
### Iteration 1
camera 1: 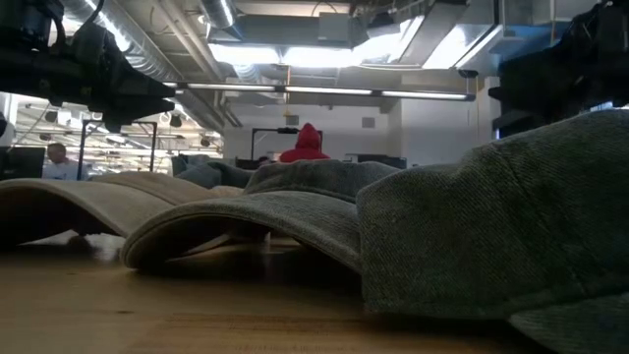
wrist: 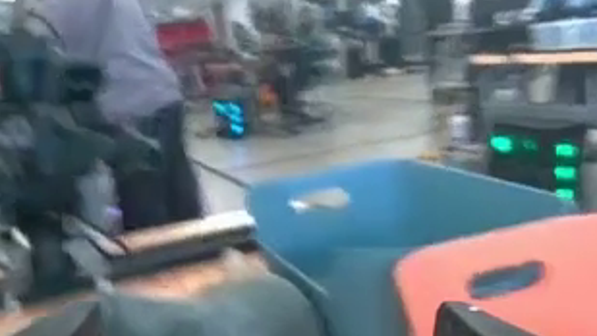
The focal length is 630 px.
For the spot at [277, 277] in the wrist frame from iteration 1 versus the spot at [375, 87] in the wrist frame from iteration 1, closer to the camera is the spot at [277, 277] in the wrist frame from iteration 1.
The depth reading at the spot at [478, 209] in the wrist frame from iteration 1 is 58 centimeters.

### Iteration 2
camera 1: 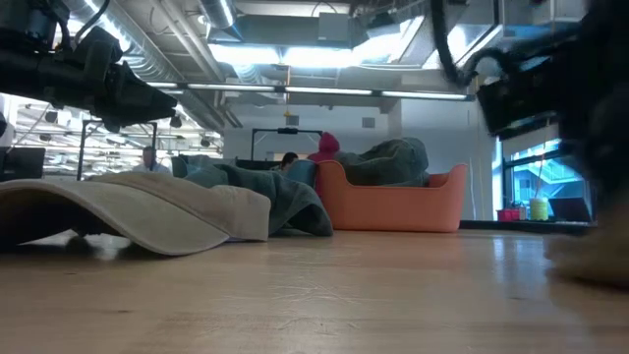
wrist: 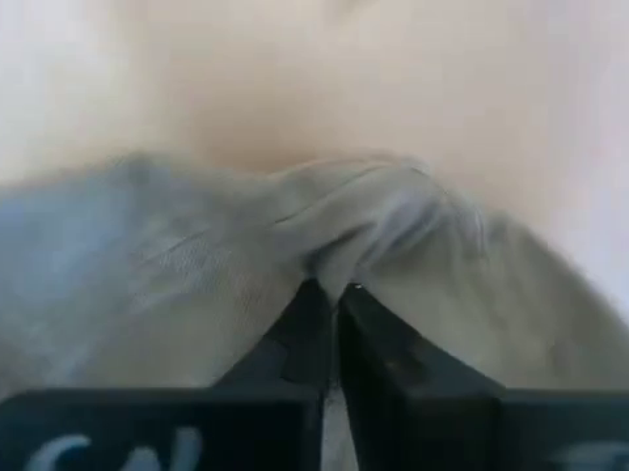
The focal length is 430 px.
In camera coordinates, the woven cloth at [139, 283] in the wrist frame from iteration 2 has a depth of 10 centimeters.
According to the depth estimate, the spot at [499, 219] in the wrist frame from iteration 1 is 55 centimeters from the camera.
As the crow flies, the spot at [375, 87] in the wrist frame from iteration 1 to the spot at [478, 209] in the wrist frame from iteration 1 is 476 centimeters.
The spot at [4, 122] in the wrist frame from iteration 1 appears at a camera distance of 53 centimeters.
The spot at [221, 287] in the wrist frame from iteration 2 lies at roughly 10 centimeters from the camera.
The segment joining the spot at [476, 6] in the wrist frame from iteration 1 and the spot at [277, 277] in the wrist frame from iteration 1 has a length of 395 centimeters.
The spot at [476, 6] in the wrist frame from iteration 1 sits 414 centimeters from the camera.
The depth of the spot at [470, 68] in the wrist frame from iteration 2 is 9 centimeters.
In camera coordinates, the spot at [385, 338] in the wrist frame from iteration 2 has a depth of 7 centimeters.
